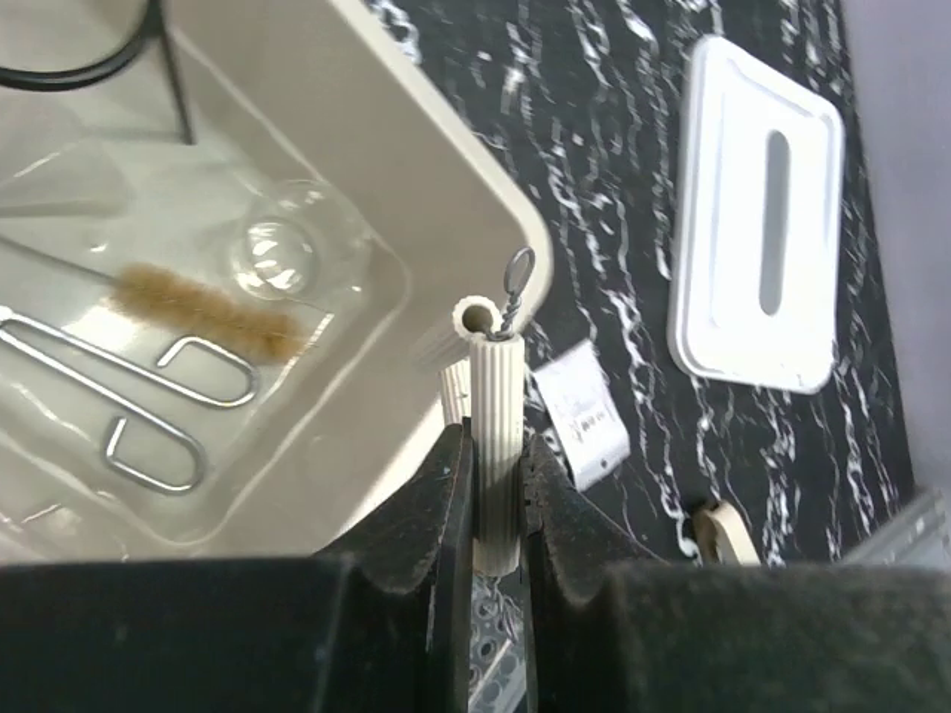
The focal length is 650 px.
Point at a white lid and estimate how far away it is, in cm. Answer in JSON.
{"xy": [761, 137], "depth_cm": 57.1}
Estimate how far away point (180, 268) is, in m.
0.325
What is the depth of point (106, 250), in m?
0.307
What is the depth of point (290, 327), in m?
0.351
